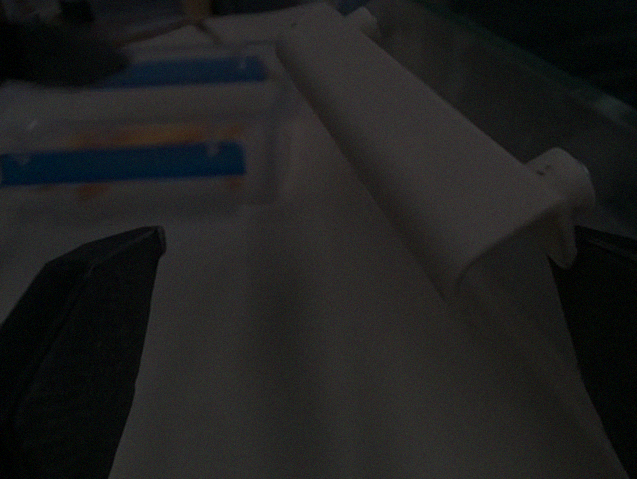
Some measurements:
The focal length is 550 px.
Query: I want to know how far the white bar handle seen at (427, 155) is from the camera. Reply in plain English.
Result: The camera is 10.2cm from the white bar handle seen at (427, 155).
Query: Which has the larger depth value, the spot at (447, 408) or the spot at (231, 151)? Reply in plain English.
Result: The spot at (231, 151) is further away.
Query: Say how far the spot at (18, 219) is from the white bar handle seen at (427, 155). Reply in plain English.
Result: Best guess: 34.1cm.
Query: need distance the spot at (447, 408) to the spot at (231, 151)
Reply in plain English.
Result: ~17.6cm
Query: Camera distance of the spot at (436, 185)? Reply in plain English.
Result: It's 9.6cm away.
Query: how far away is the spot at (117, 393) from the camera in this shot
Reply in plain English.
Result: Maybe 8.2cm.
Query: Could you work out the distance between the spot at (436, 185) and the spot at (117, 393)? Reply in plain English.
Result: They're about 6.1cm apart.
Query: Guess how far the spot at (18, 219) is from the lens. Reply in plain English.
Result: Depth: 36.4cm.
